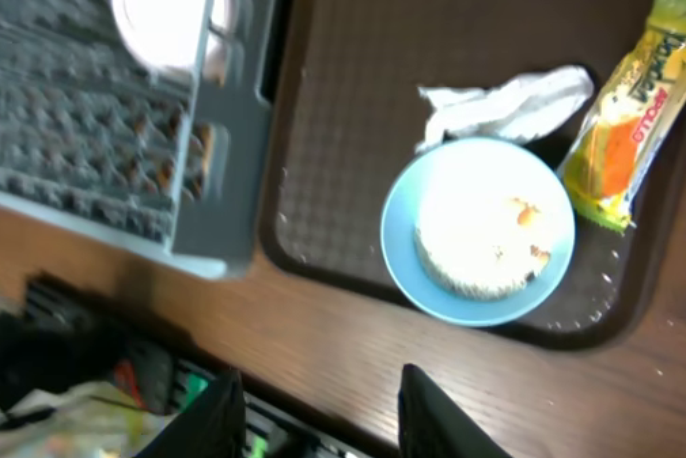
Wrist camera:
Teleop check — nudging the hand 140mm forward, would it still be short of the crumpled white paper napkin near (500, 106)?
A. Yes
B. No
A.
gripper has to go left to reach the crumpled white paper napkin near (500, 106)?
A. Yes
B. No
B.
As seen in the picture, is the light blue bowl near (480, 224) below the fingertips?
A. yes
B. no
B.
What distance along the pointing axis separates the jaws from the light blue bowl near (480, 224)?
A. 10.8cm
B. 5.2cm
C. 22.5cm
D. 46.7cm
C.
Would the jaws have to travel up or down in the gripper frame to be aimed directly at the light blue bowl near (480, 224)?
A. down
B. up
A.
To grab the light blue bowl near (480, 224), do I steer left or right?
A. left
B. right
B.
